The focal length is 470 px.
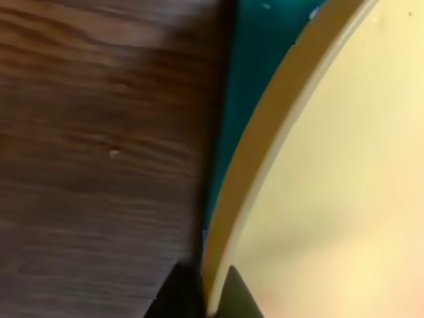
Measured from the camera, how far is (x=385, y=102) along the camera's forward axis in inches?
3.80

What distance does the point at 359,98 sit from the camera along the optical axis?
9.4cm

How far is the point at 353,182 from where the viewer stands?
102 mm

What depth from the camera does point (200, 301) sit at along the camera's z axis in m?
0.080

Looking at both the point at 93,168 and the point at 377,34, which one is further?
the point at 93,168

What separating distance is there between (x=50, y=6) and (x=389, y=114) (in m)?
0.156

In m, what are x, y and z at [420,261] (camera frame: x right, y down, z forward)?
(0.053, 0.026, 0.123)

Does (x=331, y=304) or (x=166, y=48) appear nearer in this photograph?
(x=331, y=304)

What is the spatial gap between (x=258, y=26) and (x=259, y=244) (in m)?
0.138

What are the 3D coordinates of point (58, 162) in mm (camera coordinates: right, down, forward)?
(-68, 1, 207)

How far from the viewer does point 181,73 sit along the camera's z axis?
21.0cm

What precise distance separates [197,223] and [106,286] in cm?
5.1

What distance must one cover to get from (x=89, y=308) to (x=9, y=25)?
13.1 centimetres

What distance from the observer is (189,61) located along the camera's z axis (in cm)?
21.0

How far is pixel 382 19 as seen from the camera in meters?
0.087

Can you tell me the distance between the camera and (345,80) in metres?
0.090

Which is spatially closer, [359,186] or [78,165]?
[359,186]

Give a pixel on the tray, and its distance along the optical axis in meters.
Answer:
(263, 45), 0.211 meters
